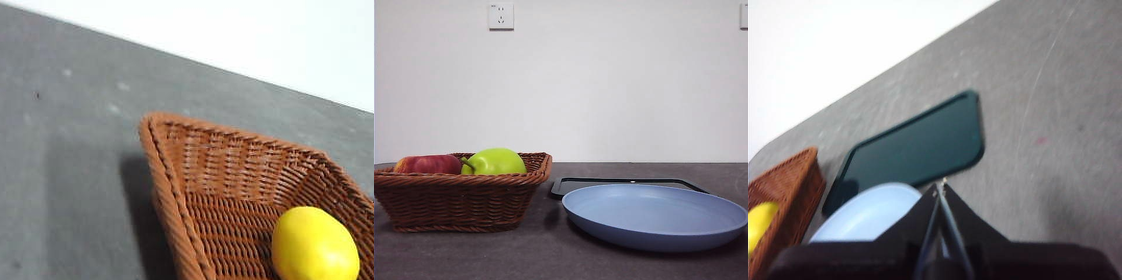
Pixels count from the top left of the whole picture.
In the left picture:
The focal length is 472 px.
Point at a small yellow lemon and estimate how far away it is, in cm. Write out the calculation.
Position in the image: (315, 249)
Opposite edges: (272, 239), (358, 256)
Size in pixels = √((358 - 272)² + (256 - 239)²) = 88 px
Real size ≈ 6.0 cm
Depth = focal length · real size / size in pixels = 472 · 6.0 / 88 = 32.2 cm
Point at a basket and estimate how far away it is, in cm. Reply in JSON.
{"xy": [218, 193], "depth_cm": 42.2}
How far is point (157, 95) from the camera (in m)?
0.589
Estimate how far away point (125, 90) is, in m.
0.562
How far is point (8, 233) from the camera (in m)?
0.299
